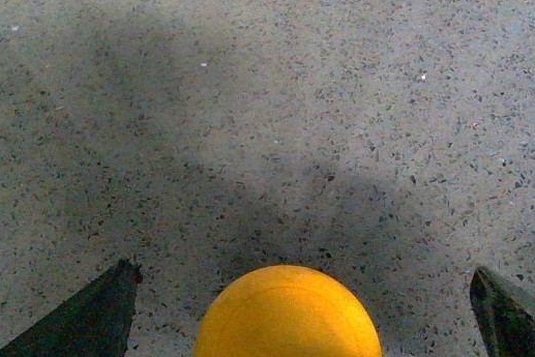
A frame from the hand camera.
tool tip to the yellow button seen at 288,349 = 2.7 centimeters
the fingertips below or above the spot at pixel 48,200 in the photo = below
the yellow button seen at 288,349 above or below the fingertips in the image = below
